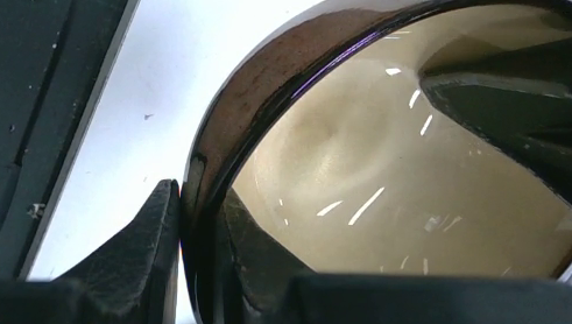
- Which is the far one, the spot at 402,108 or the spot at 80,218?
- the spot at 80,218
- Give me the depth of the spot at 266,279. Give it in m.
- 0.078 meters
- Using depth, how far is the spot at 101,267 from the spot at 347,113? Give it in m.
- 0.122 meters
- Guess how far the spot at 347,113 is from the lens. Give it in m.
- 0.184 meters
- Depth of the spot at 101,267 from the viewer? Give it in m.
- 0.079 meters
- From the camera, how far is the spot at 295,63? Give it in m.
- 0.110 meters
